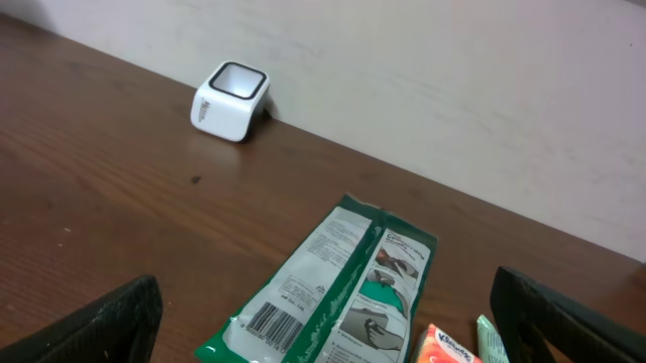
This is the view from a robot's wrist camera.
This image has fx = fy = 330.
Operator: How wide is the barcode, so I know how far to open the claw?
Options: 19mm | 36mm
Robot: 36mm
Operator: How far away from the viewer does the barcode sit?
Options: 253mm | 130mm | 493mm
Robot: 253mm
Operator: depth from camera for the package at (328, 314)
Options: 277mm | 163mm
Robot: 277mm
